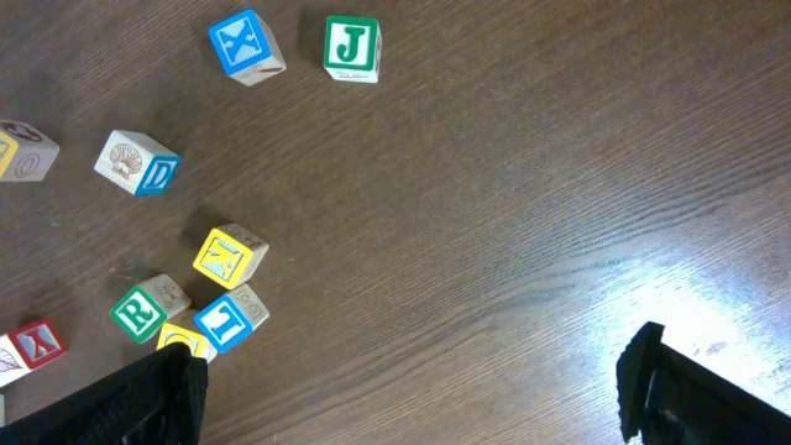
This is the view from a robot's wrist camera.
> Would a 1.2 cm slot accommodate the yellow block at pixel (224,258) widthwise?
No
> Between the wooden letter block at pixel (29,148) and the yellow block at pixel (224,258), how far is it in centimeters? Answer in a sentence.
The segment joining the yellow block at pixel (224,258) and the wooden letter block at pixel (29,148) has a length of 15.0 cm.
